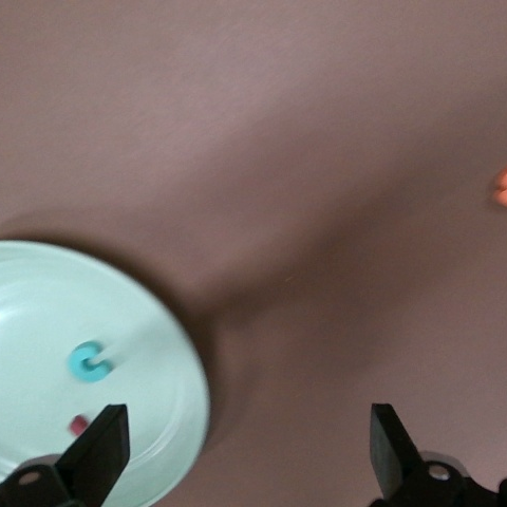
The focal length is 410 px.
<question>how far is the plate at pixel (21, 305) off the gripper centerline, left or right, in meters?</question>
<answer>left 0.141</answer>
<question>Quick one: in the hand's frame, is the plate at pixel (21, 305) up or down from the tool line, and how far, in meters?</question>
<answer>up 0.027</answer>
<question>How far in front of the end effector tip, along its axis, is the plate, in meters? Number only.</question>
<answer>0.078</answer>
